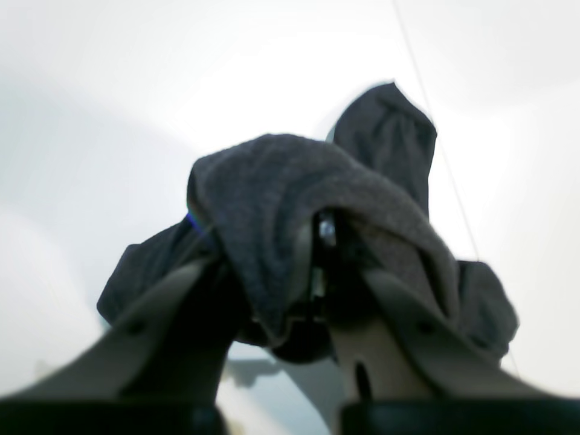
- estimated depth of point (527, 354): 29.7 cm
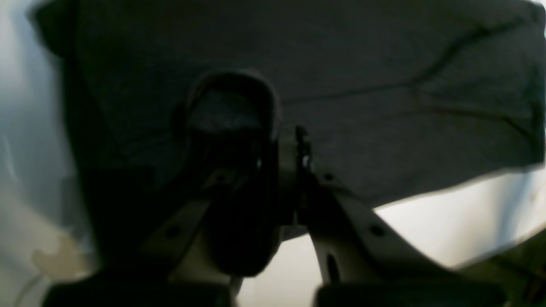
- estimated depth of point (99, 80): 15.4 cm
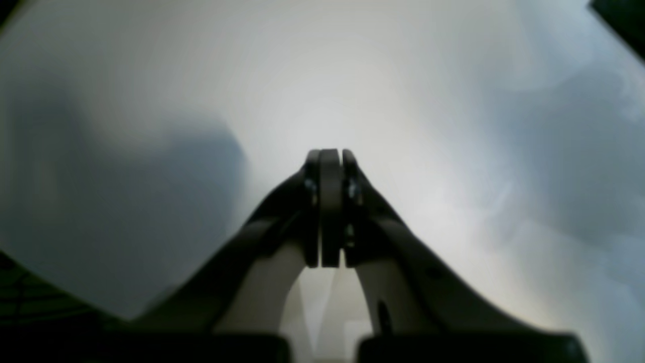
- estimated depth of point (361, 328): 15.8 cm
